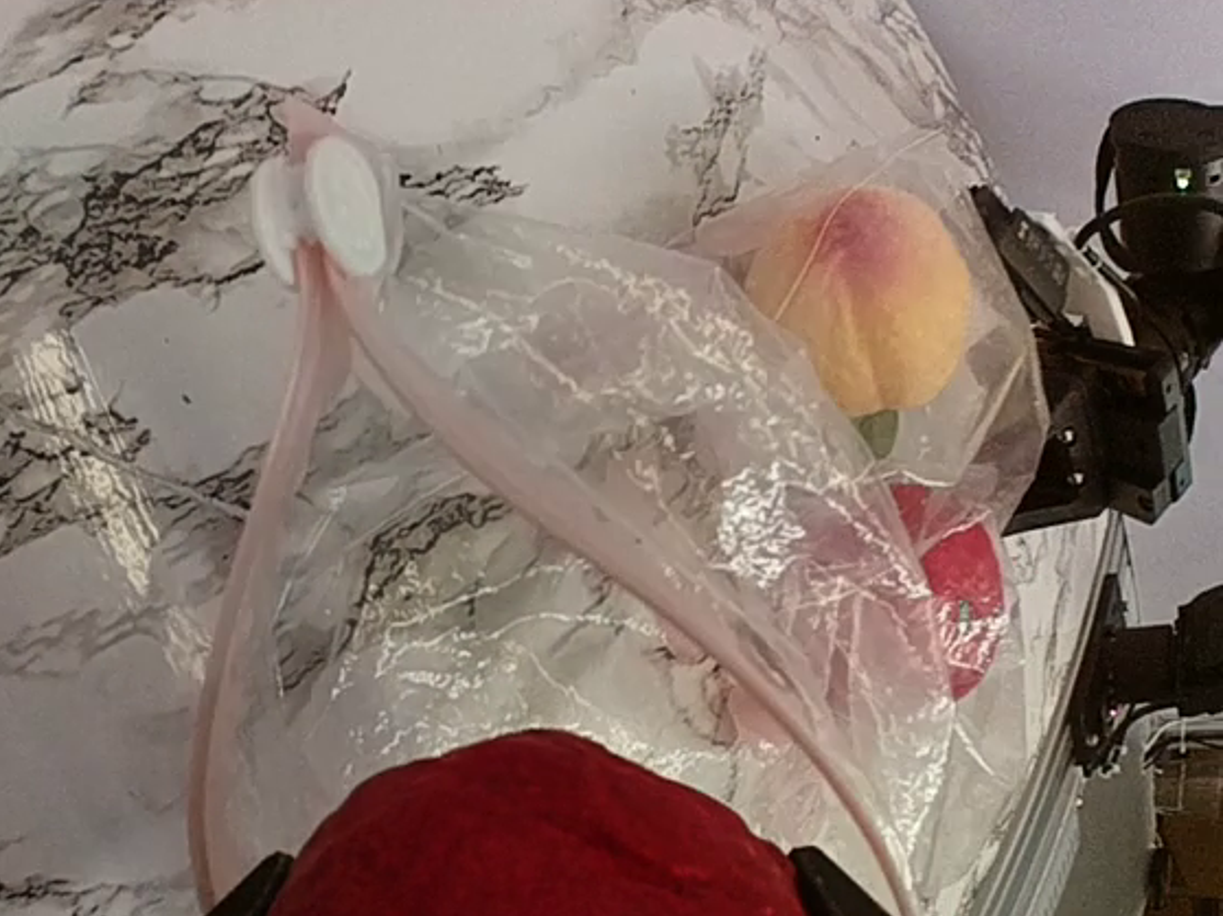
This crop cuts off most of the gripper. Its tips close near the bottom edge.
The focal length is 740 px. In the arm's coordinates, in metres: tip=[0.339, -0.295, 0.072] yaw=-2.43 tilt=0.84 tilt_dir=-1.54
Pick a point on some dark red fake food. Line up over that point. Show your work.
Dark red fake food: at (531, 882)
Going straight down, the gripper lands at: (369, 811)
Gap right in the image ≈ -0.019 m (measured parallel to the ground, though from here the point appears right of the landing spot)
Gap up in the image ≈ 0.012 m (measured parallel to the ground, though from here the point appears below the landing spot)
Image right, in the arm's axes = (cos(yaw), sin(yaw)) = (cos(-2.43), sin(-2.43)) = (-0.757, -0.653)
Image up, in the arm's axes = (-sin(yaw), cos(yaw)) = (0.653, -0.757)
Move = gap right × image right + gap up × image up = -0.019 × (-0.757, -0.653) + 0.012 × (0.653, -0.757) = (0.022, 0.003) m
Goal = tip + move = (0.339, -0.295) + (0.022, 0.003) = (0.361, -0.292) m
Length of the move = √(0.022² + 0.003²) = 0.022 m
Lined up to begin with (within 0.02 m)? 0.022 ≥ 0.02, so no
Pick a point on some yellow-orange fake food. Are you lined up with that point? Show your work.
Yellow-orange fake food: at (871, 292)
Going straight down, the gripper lands at: (369, 811)
Gap right in the image ≈ 0.101 m
Gap up in the image ≈ 0.119 m
Image right, in the arm's axes = (cos(yaw), sin(yaw)) = (cos(-2.43), sin(-2.43)) = (-0.757, -0.653)
Image up, in the arm's axes = (-sin(yaw), cos(yaw)) = (0.653, -0.757)
Move = gap right × image right + gap up × image up = 0.101 × (-0.757, -0.653) + 0.119 × (0.653, -0.757) = (0.001, -0.156) m
Goal = tip + move = (0.339, -0.295) + (0.001, -0.156) = (0.340, -0.451) m
Length of the move = √(0.001² + (-0.156)²) = 0.156 m
Lined up (within 0.02 m)? 0.156 ≥ 0.02, so no
